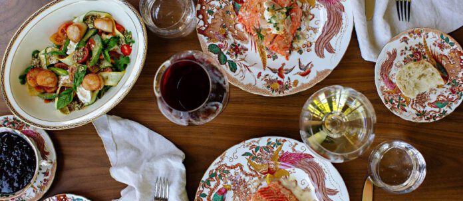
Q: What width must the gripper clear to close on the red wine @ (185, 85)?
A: Around 2.6 inches.
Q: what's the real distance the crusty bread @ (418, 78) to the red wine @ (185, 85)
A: Around 13.8 inches.
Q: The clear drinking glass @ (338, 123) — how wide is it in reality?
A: Around 4.2 inches.
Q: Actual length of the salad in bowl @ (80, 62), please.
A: Around 6.9 inches.
